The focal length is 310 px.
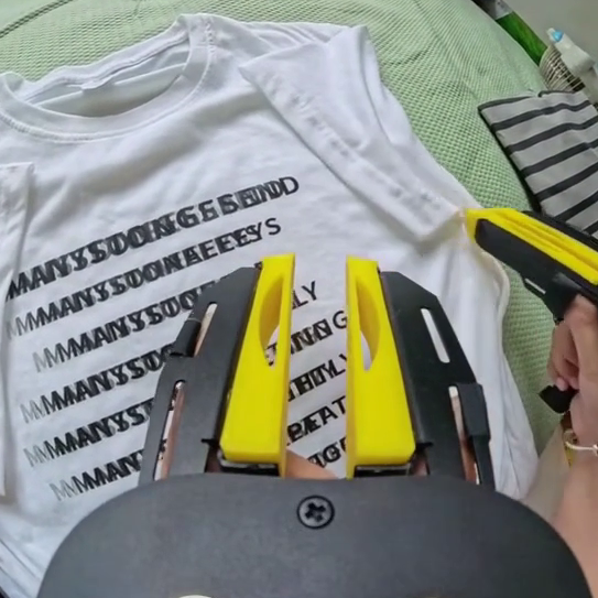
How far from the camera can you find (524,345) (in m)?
0.287

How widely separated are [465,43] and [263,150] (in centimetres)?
68.8

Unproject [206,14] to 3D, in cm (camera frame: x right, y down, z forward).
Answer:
(-13.3, -37.1, 29.3)

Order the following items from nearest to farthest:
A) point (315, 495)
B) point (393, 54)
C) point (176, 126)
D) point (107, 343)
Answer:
point (315, 495) < point (107, 343) < point (176, 126) < point (393, 54)

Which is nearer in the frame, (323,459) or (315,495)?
(315,495)

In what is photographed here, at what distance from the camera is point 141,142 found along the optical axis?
0.833ft

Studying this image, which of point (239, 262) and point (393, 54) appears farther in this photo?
point (393, 54)

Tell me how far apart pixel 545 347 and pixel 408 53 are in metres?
0.514

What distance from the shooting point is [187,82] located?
0.924ft

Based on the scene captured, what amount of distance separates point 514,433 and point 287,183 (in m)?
0.374

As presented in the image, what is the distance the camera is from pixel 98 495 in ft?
0.662

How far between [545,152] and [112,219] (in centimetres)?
63.7

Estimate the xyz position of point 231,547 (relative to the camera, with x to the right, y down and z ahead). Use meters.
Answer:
(-0.013, 0.045, 0.045)

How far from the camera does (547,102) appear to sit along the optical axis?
396mm

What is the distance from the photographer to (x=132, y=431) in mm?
222

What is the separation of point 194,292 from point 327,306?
0.119m

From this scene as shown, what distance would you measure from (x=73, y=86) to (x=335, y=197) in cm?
31.3

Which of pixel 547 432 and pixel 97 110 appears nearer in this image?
pixel 97 110

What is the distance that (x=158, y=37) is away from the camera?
27.7cm

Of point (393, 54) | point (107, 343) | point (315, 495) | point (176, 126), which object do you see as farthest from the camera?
point (393, 54)

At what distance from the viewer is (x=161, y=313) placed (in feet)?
0.806

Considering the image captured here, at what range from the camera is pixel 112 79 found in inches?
9.76

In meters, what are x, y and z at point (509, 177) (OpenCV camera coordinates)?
(0.340, -0.193, 0.403)
